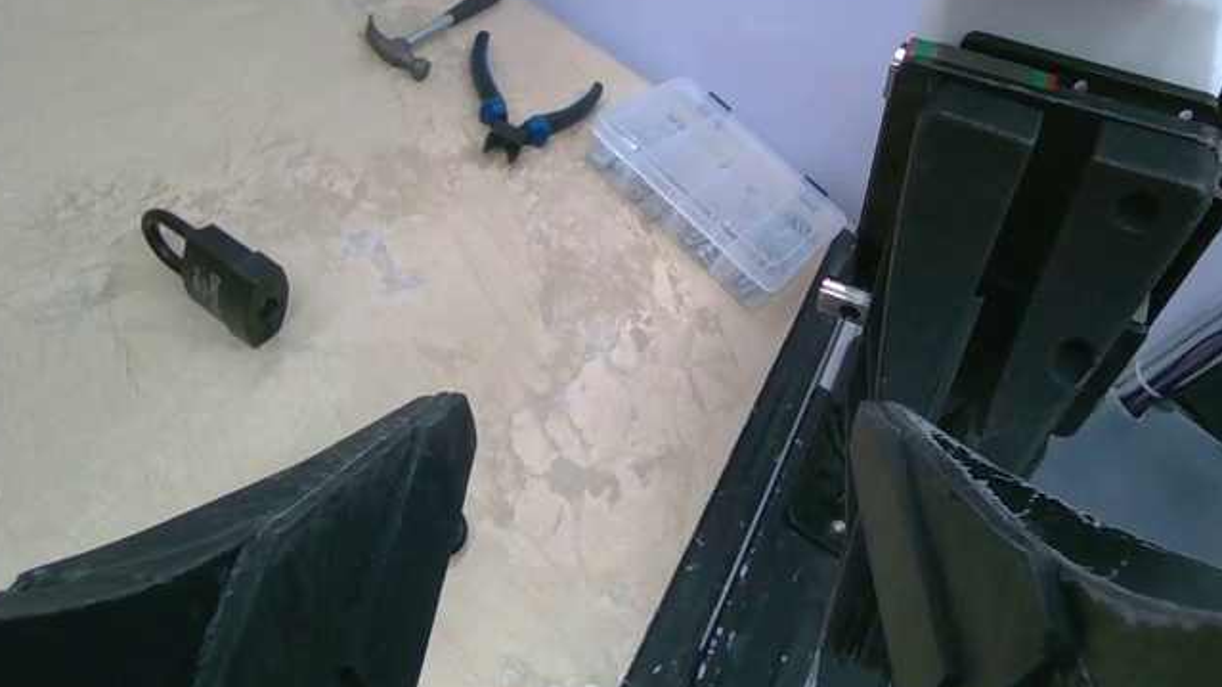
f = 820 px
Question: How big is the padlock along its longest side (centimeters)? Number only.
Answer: 9.0

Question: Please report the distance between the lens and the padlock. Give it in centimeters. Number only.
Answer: 42.4

